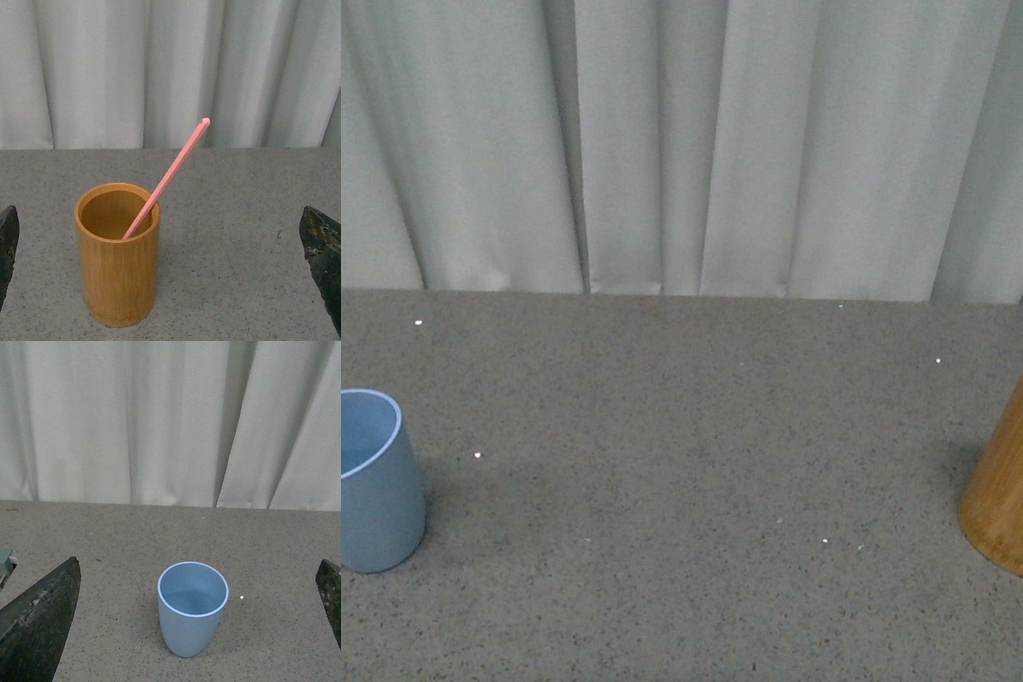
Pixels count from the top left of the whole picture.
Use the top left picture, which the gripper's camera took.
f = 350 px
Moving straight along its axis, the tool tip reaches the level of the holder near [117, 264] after 0.132 m.
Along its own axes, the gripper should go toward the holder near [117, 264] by 0.015 m left and 0.181 m down.
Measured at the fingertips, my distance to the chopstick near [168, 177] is 0.214 m.
